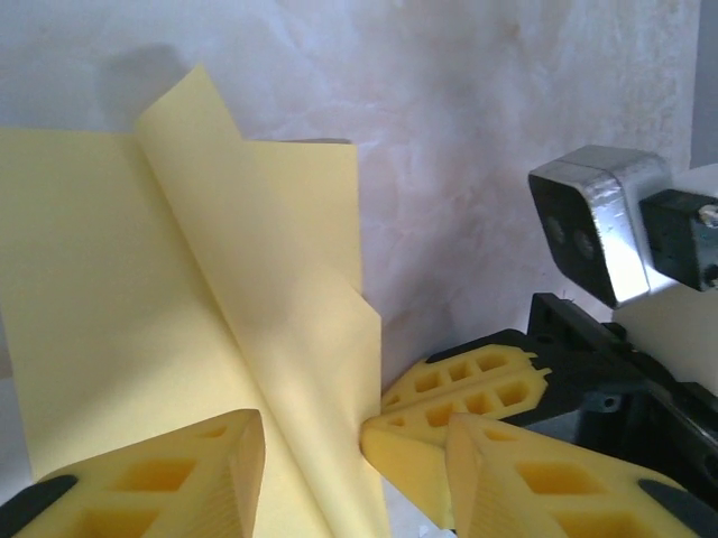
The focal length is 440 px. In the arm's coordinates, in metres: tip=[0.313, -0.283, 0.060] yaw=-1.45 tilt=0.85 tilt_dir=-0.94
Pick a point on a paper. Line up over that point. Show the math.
Paper: at (167, 336)
Going straight down, the gripper lands at: (244, 383)
Gap right in the picture: about -0.021 m
Gap up in the picture: about 0.017 m
Picture right, in the arm's axes = (cos(yaw), sin(yaw)) = (cos(-1.45), sin(-1.45)) = (0.121, -0.993)
Picture up, in the arm's axes = (-sin(yaw), cos(yaw)) = (0.993, 0.121)
Move = gap right * picture right + gap up * picture up = -0.021 * (0.121, -0.993) + 0.017 * (0.993, 0.121) = (0.014, 0.023) m
Target = tip + move = (0.313, -0.283) + (0.014, 0.023) = (0.327, -0.260) m
Length of the move = sqrt(0.014^2 + 0.023^2) = 0.027 m
Lined up before moving (within 0.02 m)? 0.027 >= 0.02, so no
